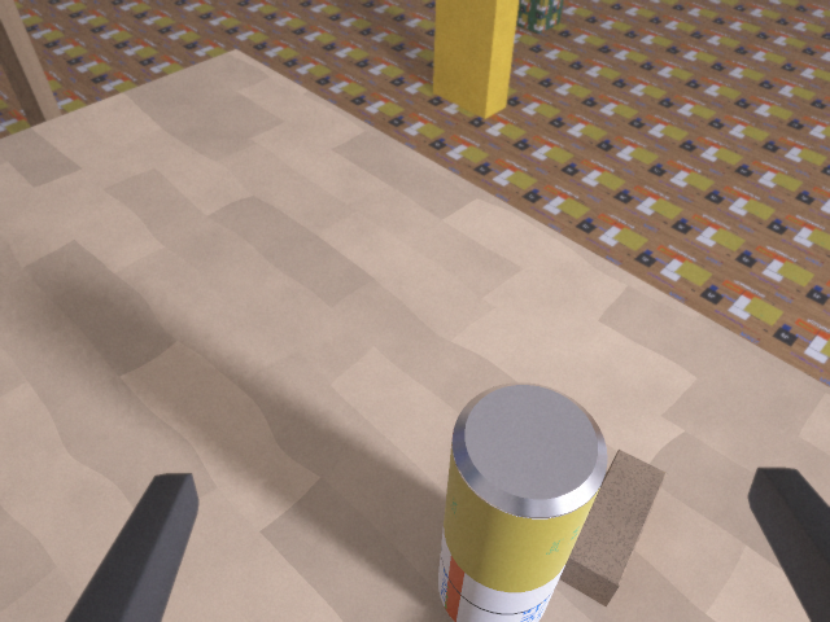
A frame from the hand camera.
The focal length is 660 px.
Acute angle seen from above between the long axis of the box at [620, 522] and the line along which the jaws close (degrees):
57
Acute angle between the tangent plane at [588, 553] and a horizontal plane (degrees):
0
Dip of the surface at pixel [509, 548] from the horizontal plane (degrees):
90
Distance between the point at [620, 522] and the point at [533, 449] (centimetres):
12.4
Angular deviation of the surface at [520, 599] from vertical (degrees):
0
